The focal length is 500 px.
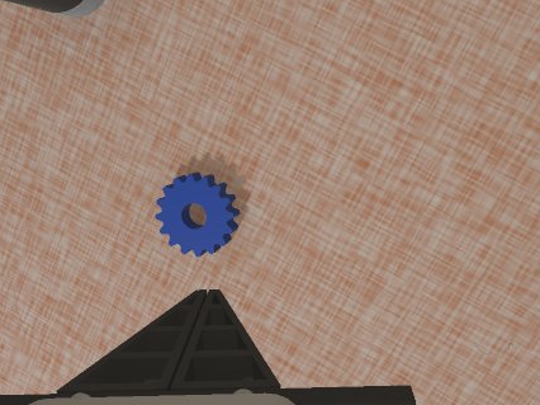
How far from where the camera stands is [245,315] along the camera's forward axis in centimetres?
29.0

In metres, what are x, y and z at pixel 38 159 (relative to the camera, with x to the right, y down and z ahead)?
(-0.136, -0.026, 0.307)

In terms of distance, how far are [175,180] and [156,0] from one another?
95 millimetres

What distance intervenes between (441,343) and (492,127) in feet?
0.378

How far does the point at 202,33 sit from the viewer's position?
0.871 feet

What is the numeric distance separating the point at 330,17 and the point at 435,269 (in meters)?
0.138

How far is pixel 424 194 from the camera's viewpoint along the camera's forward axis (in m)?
0.250

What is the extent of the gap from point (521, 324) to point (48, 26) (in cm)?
30.1

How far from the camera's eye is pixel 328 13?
0.807 feet

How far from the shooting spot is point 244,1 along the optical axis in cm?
25.6

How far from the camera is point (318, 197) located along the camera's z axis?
26.5 cm

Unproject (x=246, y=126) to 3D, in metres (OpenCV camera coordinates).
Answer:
(-0.012, -0.040, 0.268)

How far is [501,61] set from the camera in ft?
0.751

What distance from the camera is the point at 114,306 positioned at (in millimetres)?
313
